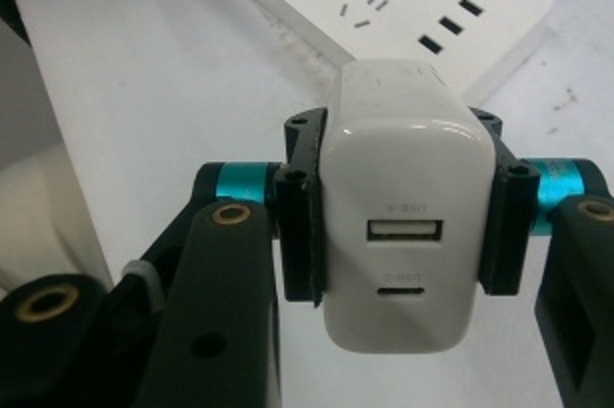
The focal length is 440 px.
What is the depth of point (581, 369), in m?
0.066
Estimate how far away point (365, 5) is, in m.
0.219
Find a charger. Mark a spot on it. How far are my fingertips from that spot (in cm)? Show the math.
Where the fingertips would meet: pixel (387, 192), depth ≈ 11.2 cm
Charger: pixel (401, 199), depth ≈ 8.0 cm
Ahead = object depth - fingertip depth = 8.0 - 11.2 = -3.2 cm
Right of the fingertips ≈ 0.0 cm
Down from the fingertips ≈ -0.1 cm
Total distance = sqrt(ahead^2 + right^2 + down^2) = sqrt((-3.2)^2 + 0.0^2 + (-0.1)^2) = 3.2 cm
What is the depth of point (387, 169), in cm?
7.8
